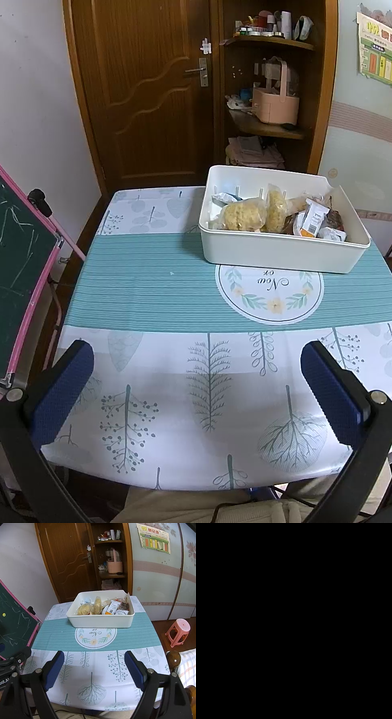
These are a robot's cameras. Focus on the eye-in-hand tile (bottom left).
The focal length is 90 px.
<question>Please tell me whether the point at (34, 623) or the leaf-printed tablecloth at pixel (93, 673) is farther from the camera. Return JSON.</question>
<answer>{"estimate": "point at (34, 623)"}</answer>
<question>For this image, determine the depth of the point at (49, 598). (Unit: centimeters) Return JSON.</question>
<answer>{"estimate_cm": 146.2}</answer>
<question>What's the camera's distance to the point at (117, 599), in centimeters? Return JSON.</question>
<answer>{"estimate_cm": 52.0}</answer>
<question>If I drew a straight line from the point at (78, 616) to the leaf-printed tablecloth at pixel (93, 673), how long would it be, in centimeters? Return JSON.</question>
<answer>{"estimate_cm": 24.8}</answer>
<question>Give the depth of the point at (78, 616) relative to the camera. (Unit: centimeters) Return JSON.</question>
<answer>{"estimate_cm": 40.4}</answer>
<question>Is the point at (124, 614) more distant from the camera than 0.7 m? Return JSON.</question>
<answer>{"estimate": false}</answer>
